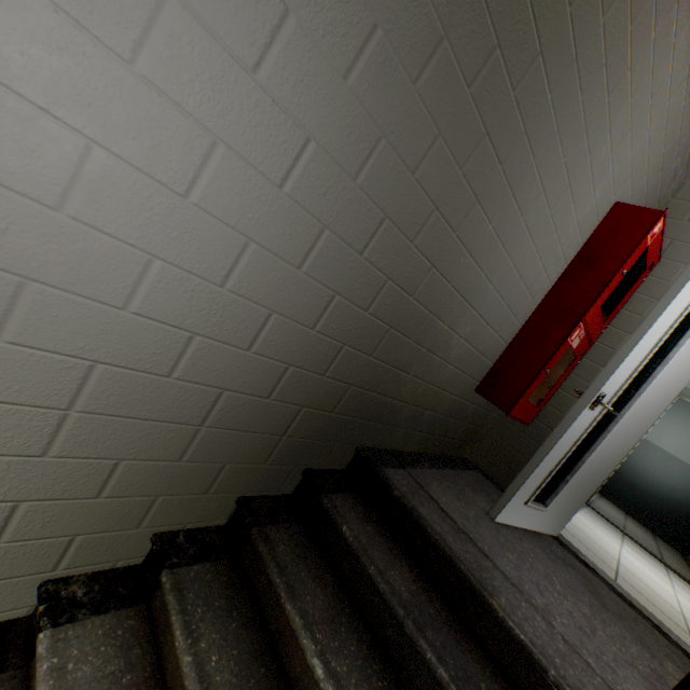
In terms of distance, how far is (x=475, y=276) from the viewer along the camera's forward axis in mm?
1808

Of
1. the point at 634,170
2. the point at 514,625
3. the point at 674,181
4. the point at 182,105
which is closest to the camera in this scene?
the point at 182,105

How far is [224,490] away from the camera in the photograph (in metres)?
1.51

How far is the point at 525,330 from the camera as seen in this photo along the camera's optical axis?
2453 mm

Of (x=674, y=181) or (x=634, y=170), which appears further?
(x=674, y=181)

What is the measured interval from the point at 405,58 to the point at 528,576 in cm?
231

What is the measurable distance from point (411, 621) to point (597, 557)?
8.57 ft

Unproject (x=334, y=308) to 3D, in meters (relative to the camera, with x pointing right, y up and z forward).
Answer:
(-0.04, 0.14, 1.35)

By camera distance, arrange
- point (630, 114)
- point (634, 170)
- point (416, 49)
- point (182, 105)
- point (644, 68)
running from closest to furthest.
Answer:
point (182, 105) < point (416, 49) < point (644, 68) < point (630, 114) < point (634, 170)

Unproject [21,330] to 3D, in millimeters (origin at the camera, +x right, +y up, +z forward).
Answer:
(-758, 34, 808)

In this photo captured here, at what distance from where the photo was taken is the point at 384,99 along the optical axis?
104cm

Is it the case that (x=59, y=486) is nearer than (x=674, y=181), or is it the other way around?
(x=59, y=486)

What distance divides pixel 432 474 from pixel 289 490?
1011mm

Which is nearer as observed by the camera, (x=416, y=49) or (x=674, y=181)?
(x=416, y=49)

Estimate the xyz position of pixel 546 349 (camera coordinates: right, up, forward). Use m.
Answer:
(1.36, -0.03, 2.34)

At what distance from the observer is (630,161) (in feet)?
7.09

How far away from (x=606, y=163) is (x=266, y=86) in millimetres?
2105

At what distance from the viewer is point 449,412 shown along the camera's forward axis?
250cm

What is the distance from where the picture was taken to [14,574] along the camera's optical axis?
44.0 inches

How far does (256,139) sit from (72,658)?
5.36 feet

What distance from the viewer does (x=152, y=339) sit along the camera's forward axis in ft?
3.26

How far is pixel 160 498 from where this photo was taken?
1316 millimetres

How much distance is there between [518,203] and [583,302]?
1018 millimetres
